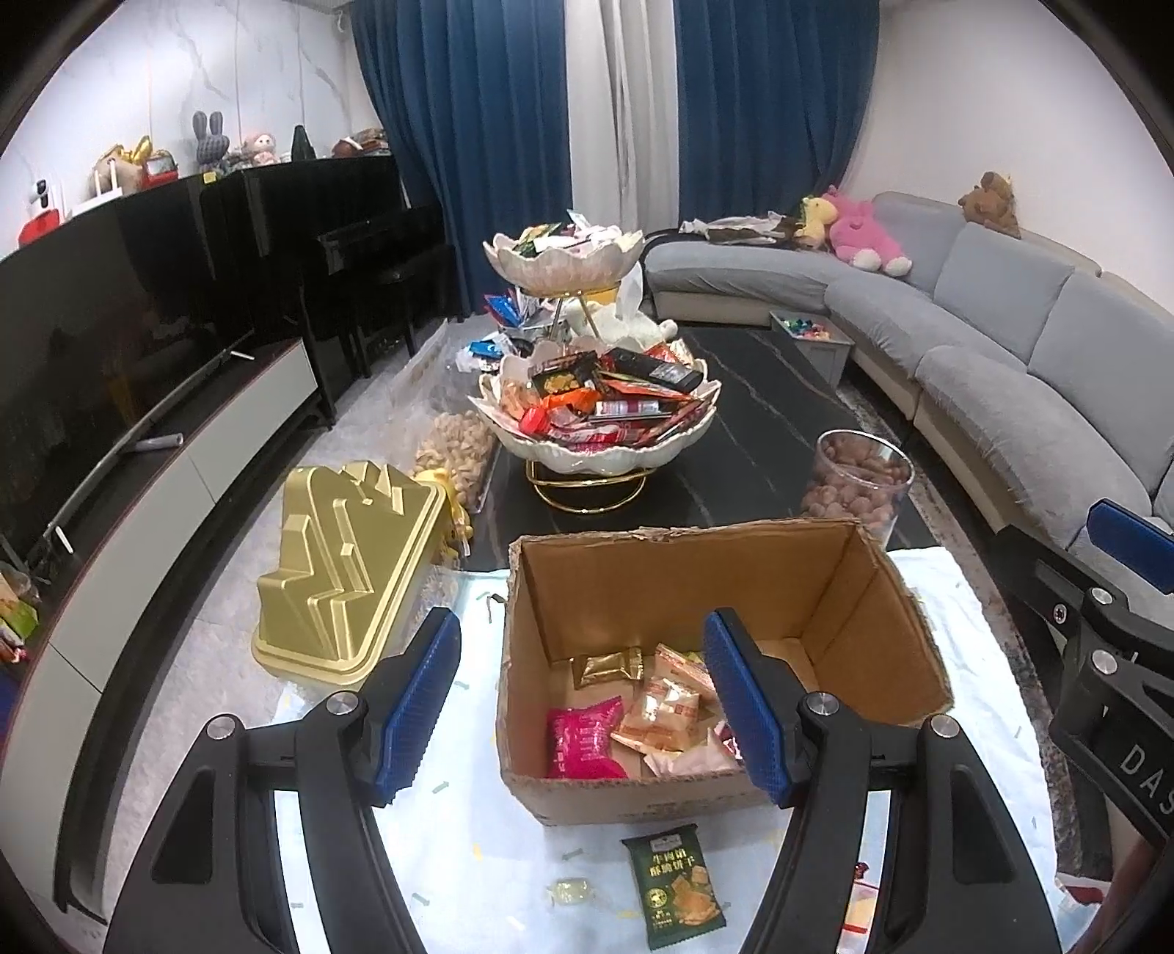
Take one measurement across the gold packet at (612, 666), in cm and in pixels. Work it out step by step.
True size ≈ 5.7 cm
Edges: (572, 672), (643, 662)
Size in pixels = sqrt((643 - 572)^2 + (672 - 662)^2) = 72 px
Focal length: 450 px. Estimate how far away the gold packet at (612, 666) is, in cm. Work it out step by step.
Depth = focal length * true size / size in pixels = 450 * 5.7 / 72 = 35.6 cm
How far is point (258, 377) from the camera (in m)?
1.114
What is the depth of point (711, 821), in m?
0.251
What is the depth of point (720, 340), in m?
0.902
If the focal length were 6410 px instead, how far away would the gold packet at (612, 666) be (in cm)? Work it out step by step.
Depth = focal length * true size / size in pixels = 6410 * 5.7 / 72 = 507.5 cm
